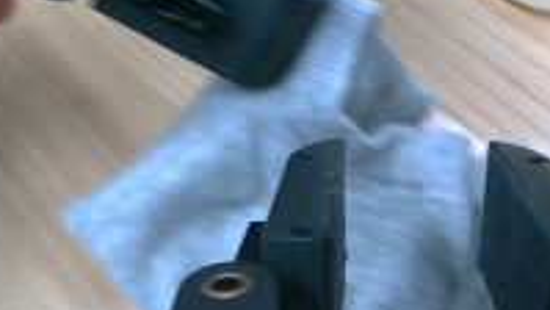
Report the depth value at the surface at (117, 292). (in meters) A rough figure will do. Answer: ~0.16m
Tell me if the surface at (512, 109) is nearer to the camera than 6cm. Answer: Nope
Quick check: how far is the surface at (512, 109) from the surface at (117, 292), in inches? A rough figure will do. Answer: ~5in
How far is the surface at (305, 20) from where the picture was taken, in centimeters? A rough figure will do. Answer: ~13cm
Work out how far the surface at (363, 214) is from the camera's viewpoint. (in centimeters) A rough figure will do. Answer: ~13cm
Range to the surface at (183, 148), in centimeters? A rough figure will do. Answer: ~15cm
